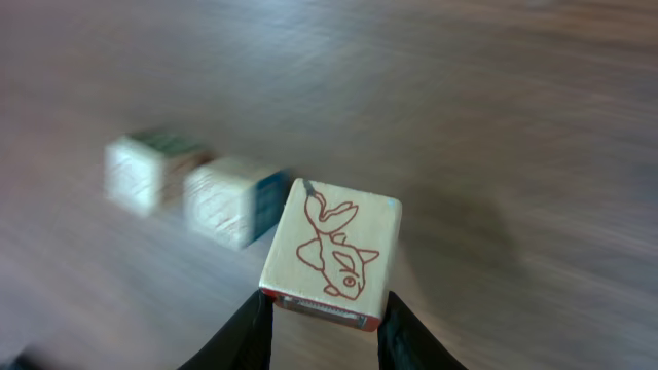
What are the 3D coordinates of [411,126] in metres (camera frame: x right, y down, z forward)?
(0.036, -0.024, 0.139)

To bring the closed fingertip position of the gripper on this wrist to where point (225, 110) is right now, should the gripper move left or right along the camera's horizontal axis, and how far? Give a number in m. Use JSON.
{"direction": "left", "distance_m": 0.052}

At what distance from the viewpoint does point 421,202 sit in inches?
5.77

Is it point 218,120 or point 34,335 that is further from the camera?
point 34,335

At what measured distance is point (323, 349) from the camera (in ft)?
0.63

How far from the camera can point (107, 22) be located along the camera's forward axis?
0.19 meters

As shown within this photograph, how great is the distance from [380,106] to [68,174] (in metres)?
0.24

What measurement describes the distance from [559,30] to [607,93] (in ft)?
0.09

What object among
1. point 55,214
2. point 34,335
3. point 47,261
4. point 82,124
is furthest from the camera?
point 34,335

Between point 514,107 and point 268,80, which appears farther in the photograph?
point 268,80

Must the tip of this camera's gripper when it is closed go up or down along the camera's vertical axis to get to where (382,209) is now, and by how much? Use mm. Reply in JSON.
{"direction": "up", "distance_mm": 28}

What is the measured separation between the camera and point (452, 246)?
146 millimetres

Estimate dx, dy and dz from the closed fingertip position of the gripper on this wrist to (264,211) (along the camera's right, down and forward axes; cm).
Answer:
(-2.9, -2.2, 6.5)

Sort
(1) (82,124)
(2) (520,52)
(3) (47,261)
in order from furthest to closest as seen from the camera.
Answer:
(3) (47,261) > (1) (82,124) > (2) (520,52)

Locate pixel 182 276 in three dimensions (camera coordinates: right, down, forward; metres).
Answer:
(-0.097, 0.063, 0.225)

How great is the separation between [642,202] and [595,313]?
0.05 meters

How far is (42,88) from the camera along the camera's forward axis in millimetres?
229

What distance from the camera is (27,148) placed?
0.26 meters

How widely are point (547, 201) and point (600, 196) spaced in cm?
1.7

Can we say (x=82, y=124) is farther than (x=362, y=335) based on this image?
Yes

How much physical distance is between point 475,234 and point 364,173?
5.4 centimetres

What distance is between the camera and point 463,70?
12.6 cm

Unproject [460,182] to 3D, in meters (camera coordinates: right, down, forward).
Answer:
(0.056, -0.001, 0.138)

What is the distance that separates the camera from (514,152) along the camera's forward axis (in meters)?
0.13

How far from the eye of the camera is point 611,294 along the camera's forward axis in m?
0.13

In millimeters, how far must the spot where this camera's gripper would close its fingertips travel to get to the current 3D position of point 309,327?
109
